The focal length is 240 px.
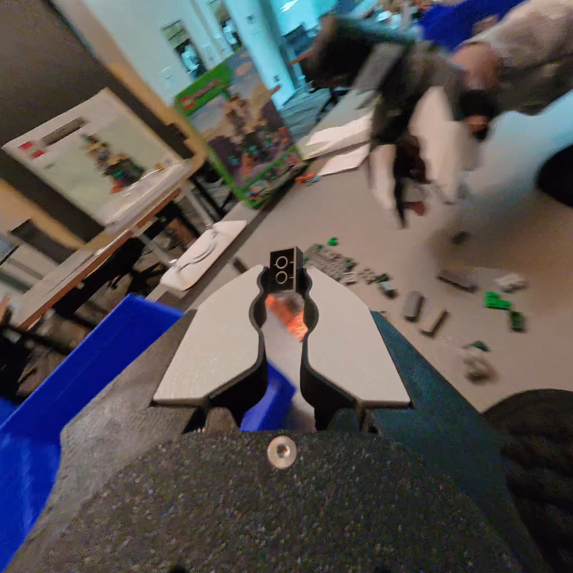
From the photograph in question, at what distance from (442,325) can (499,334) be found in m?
0.040

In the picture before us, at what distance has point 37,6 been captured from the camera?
425 mm

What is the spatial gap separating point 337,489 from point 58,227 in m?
0.568

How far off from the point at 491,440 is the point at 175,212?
185.9cm

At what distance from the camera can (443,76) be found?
0.183 meters

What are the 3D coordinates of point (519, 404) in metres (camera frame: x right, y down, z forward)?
(0.150, 0.076, 0.155)

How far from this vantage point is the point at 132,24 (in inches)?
141.02

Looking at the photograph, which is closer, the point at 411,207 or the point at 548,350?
the point at 548,350

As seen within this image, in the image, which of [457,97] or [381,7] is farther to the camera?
[381,7]

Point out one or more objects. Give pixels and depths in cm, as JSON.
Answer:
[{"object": "small black two-stud brick", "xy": [283, 271], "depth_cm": 12.3}, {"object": "green lego box", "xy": [241, 139], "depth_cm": 55.1}, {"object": "orange lego build", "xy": [289, 319], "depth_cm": 30.8}, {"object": "blue bin", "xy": [93, 356], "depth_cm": 34.0}]

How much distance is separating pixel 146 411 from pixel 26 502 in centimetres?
30.4

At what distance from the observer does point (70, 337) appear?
2723 mm

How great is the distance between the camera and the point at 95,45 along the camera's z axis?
342.3 cm

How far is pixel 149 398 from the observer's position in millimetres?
62

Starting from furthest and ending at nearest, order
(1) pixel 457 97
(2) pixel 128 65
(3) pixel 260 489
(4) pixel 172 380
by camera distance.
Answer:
(2) pixel 128 65, (1) pixel 457 97, (4) pixel 172 380, (3) pixel 260 489

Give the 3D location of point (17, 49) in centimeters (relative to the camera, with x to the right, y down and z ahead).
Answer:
(-45.4, -40.0, 40.6)

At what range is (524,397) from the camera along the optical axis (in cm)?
15.7

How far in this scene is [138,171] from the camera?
1.543 ft
